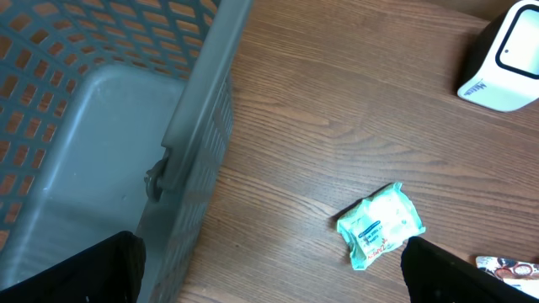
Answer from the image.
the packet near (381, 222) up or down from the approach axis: Down
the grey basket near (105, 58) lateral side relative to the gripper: Left
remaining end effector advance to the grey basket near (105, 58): 33.3 cm
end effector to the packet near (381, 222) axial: 21.8 cm
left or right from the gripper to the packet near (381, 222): Right
